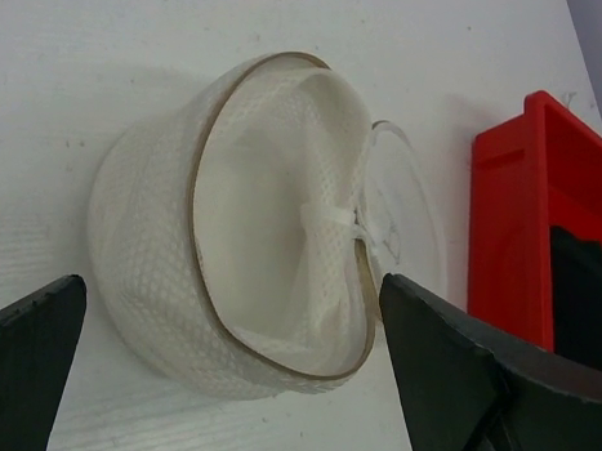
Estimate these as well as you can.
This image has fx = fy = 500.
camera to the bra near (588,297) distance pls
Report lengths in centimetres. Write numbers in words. forty-seven centimetres
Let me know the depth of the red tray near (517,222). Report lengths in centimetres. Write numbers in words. forty-three centimetres
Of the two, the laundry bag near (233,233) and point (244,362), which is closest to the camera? point (244,362)
